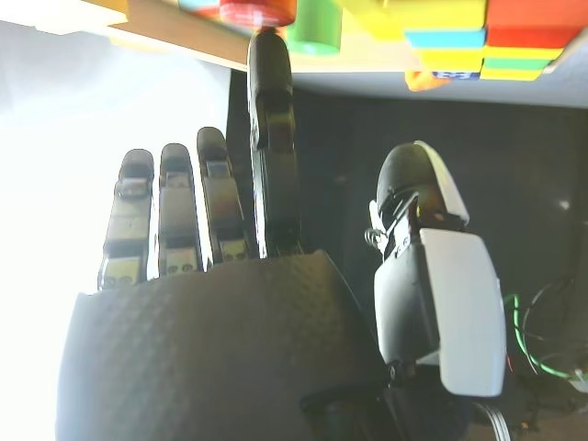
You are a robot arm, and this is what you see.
depth to the surface at (126, 120) = 379 millimeters.
viewer distance to the surface at (551, 141) = 564 millimeters.
the surface at (110, 68) → the surface at (126, 120) length = 63 millimeters.
the surface at (551, 141) → the surface at (206, 88) length = 667 millimeters.
camera depth of the surface at (5, 377) = 369 millimeters.
the surface at (110, 68) observed depth = 348 millimeters.
the surface at (206, 88) camera range = 437 millimeters.
depth at the surface at (170, 131) = 421 millimeters.
